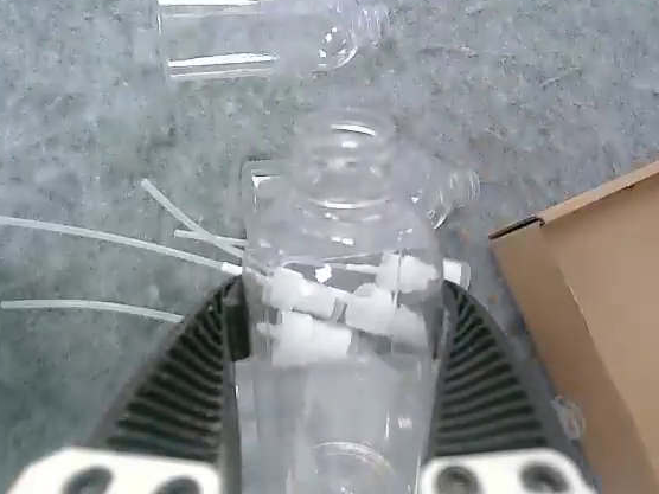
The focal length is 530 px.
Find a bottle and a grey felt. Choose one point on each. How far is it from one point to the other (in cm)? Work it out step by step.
Bottle: at (230, 31), depth ~ 28.7 cm
Grey felt: at (560, 55), depth ~ 32.4 cm
Difference across the image ~ 19.0 cm
Depth difference = 32.4 - 28.7 = 3.7 cm
Distance = sqrt(difference across the image**2 + depth difference**2) = sqrt(19.0**2 + 3.7**2) = 19.4 cm
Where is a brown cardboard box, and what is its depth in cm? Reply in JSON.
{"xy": [620, 274], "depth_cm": 31.7}
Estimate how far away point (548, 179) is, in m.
0.30
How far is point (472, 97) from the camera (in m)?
0.30
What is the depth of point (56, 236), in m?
0.24
